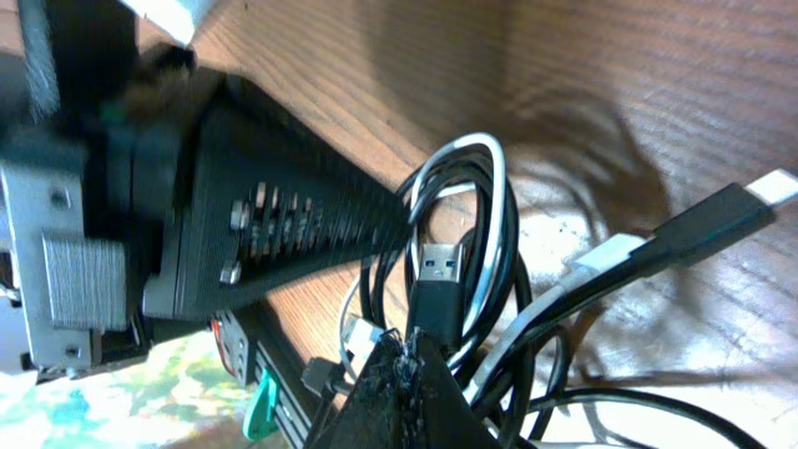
Which side of the white-tipped plug near (772, 188), left or right from the camera's view, is nearer to the black USB plug near (435, 270) for a hand to reach in?
Left
Cropping slivers off the image's upper edge, which object is lost sooner, the white-tipped plug near (772, 188) or the black USB plug near (435, 270)?
The white-tipped plug
If the arm picks up objects in order from the right of the image to the left, which does it grab first, the black USB plug near (435, 270) or the white-tipped plug near (772, 188)?
The white-tipped plug
If a horizontal line swept down the image from its top edge, which would it touch first, the white-tipped plug near (772, 188) or the black USB plug near (435, 270)?
The white-tipped plug
